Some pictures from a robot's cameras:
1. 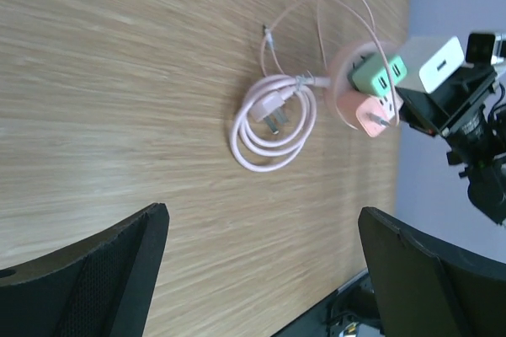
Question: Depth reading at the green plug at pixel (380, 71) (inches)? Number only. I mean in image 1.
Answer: 12.4

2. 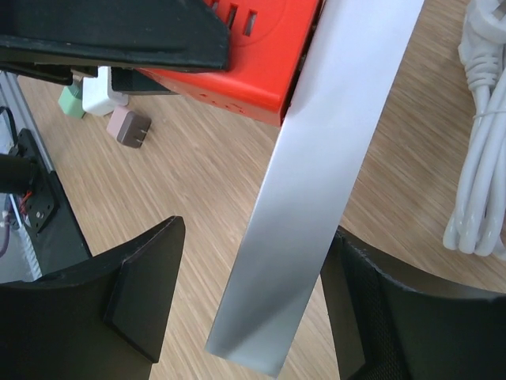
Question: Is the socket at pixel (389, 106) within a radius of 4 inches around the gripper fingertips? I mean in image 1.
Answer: No

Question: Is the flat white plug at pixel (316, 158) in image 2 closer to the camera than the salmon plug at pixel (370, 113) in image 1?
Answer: Yes

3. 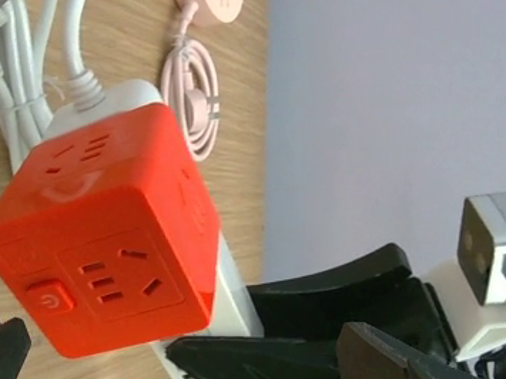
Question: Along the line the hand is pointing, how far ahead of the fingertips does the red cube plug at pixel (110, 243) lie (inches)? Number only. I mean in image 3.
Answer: 1.2

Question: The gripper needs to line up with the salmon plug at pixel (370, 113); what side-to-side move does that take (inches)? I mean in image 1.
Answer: right: 4.2

